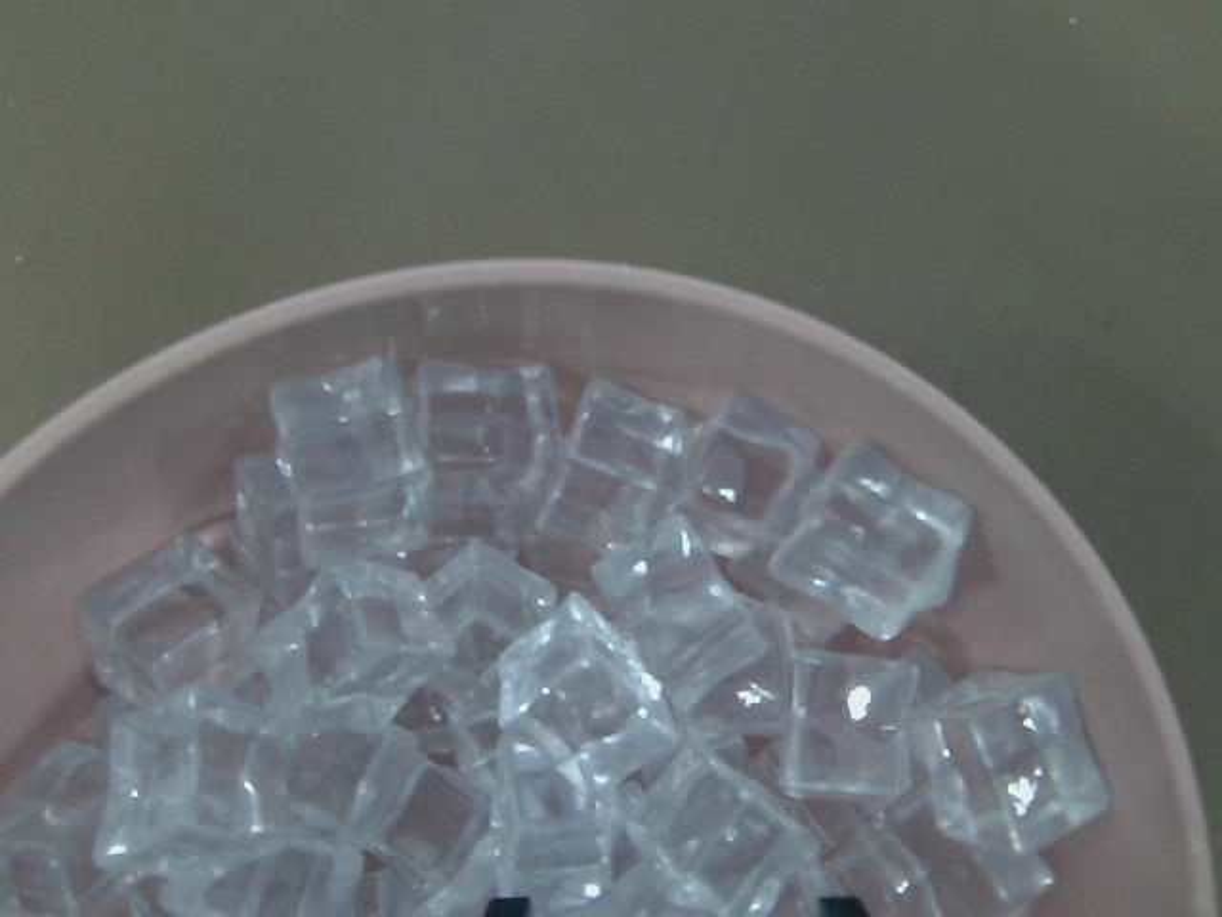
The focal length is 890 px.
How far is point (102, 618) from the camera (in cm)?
14.4
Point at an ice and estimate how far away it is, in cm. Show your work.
Position in the image: (871, 549)
Edge pixels: (808, 503), (949, 587)
Size in the image = sqrt((949 - 808)^2 + (587 - 503)^2) = 164 px
Physical size: about 2.8 cm
Distance = focal length * physical size / size in the image = 890 * 2.8 / 164 = 15.2 cm
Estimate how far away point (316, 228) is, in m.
0.21
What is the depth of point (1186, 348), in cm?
24.9
